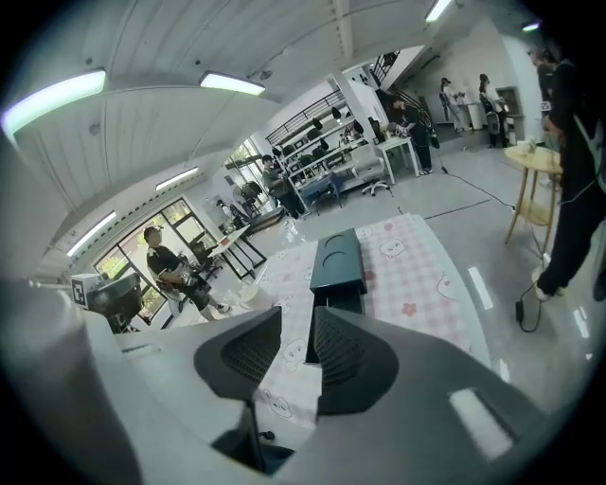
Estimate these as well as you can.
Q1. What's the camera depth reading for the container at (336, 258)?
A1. Somewhere near 0.44 metres.

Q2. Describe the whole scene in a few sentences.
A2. A gripper's dark, ridged jaws reach over a table with a pink and white checked cover, where a dark teal box-like object sits. Behind it is a bright workshop-like room with a shiny floor, shelves, desks and several people. Long lights hang from a pale ceiling, and there are large windows on the left.

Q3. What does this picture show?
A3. It shows a gripper's view of a dark teal object on a checked table cover in a bright room with people working or standing around.

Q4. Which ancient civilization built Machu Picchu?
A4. Machu Picchu was built by the Inca.

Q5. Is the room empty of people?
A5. No, several people are there.

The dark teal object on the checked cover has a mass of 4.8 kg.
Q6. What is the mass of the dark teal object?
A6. The dark teal object has a mass of 4.8 kg.

